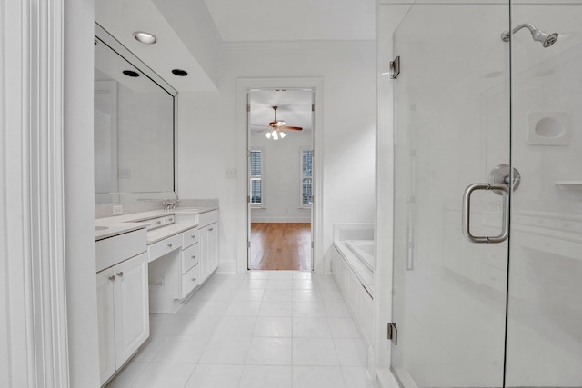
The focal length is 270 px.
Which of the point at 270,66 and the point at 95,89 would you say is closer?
the point at 95,89

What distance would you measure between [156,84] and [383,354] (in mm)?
3046

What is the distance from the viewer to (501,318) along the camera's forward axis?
40.4 inches

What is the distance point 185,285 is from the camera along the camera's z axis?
225 cm

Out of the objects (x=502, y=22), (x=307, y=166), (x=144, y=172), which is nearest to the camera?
(x=502, y=22)

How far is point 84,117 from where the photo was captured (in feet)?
2.71

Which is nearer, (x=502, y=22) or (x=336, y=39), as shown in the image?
(x=502, y=22)

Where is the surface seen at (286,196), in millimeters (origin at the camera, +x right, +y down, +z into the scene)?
(-121, 81, 7973)

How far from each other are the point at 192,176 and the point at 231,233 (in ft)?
2.76

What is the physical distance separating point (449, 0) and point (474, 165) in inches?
27.4

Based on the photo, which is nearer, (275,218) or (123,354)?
(123,354)

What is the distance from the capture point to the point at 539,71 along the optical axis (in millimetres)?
1127

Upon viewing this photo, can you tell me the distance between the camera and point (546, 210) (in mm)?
1148

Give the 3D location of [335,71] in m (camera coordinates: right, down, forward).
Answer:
(0.52, -1.46, 3.19)

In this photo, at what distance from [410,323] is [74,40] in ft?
5.58

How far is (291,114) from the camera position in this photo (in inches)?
234

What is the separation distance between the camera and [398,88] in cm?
139

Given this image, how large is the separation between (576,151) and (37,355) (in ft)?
6.50

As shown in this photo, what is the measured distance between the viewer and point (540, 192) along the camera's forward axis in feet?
3.76

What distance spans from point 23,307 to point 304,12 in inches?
117

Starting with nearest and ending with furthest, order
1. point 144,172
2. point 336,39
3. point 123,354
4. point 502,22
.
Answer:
point 502,22
point 123,354
point 144,172
point 336,39

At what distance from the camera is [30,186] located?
0.67 metres

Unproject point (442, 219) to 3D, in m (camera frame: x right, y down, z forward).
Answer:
(0.66, 0.11, 1.18)
